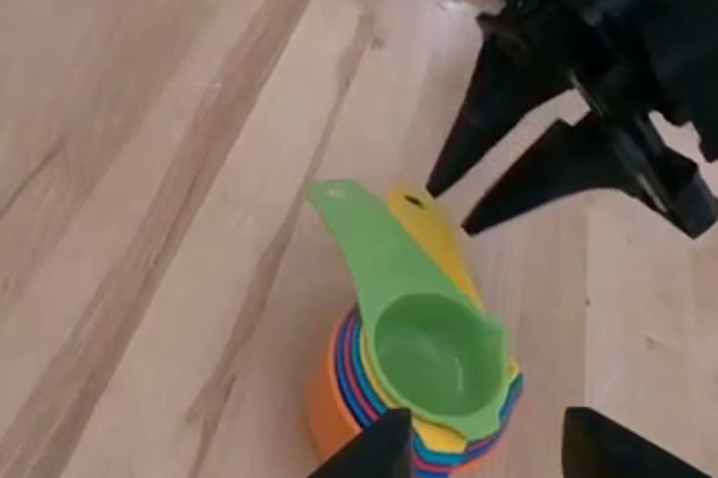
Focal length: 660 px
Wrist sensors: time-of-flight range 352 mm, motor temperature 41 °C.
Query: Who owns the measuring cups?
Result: I can't tell from the photo who owns them.
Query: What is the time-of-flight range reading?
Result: The time-of-flight range reading is 352 mm.
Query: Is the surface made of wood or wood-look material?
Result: Yes, it has a wood grain.
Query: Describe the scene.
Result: A nested stack of colorful cups sits on a light wood-grain surface, with a green handled cup on top. A black robotic gripper reaches in from the upper right, and more dark finger tips show along the bottom edge.
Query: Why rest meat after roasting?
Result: Resting lets the juices settle so the meat stays moist when it is cut.
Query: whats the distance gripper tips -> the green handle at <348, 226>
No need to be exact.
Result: 0.18 meters
